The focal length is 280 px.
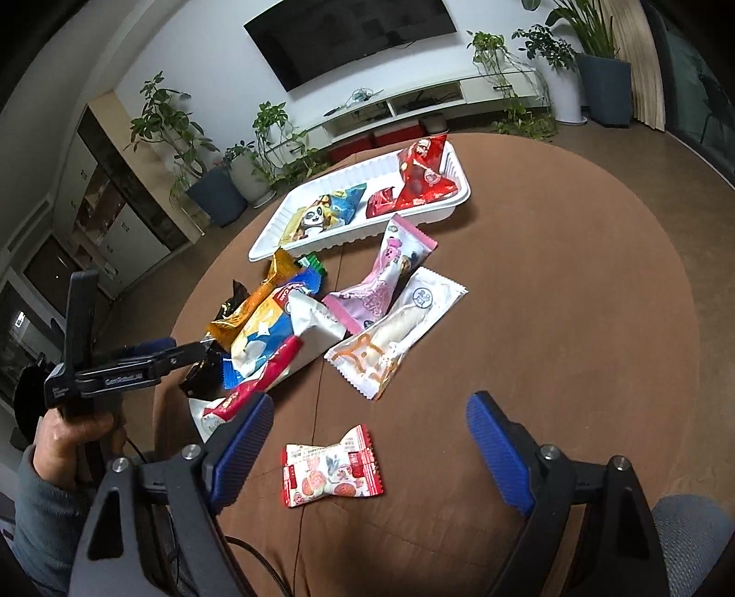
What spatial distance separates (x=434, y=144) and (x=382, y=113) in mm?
2017

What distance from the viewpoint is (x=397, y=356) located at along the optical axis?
0.209 meters

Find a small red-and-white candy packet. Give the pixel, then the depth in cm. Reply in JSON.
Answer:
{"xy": [331, 473], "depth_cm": 16.7}

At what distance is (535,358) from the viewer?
167mm

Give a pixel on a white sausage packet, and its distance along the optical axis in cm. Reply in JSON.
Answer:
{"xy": [400, 335], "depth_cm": 21.4}

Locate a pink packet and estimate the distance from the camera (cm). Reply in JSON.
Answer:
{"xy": [386, 275], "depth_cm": 24.0}

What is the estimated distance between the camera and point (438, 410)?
0.578 ft

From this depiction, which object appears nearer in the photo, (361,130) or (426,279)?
(426,279)

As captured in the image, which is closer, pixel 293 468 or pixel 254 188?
pixel 293 468

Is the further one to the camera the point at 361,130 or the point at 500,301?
the point at 361,130

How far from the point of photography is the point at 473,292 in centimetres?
22.1

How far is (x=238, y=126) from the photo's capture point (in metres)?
1.914

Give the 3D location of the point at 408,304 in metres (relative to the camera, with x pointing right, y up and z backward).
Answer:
(0.032, 0.011, -0.228)

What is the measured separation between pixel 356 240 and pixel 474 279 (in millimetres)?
162

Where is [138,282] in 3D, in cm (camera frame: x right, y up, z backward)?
(-369.7, 57.5, -336.6)

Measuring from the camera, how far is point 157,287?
2629 millimetres

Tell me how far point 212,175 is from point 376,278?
105.74 inches

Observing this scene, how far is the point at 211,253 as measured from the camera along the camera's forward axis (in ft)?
7.487

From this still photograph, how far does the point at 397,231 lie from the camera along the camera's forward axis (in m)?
0.261

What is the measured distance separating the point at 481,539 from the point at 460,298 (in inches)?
7.09
